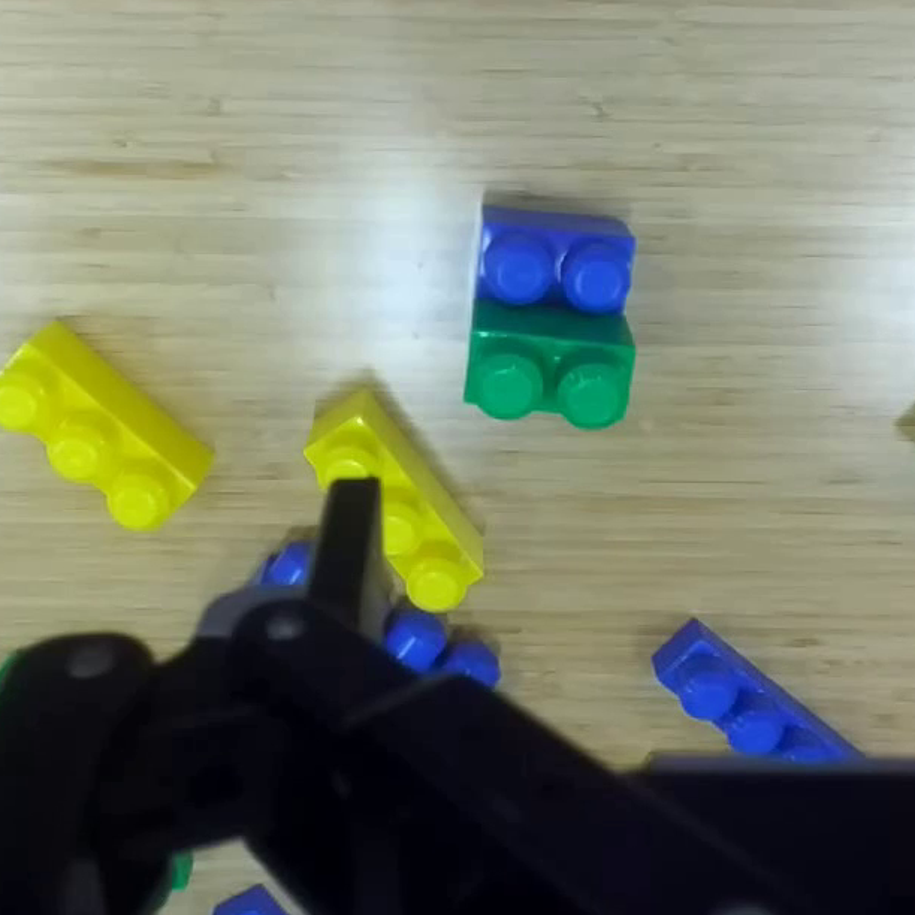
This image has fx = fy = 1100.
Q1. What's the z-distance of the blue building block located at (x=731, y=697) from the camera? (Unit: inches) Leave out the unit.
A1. 20.5

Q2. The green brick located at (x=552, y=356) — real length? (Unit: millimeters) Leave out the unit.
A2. 60

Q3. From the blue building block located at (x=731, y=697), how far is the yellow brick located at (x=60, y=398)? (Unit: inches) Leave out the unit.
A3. 13.1

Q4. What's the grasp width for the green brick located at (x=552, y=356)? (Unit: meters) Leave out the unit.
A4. 0.042

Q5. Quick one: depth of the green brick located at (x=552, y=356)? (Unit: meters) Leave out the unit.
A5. 0.411

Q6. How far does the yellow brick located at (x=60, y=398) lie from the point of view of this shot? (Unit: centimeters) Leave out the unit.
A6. 46.0

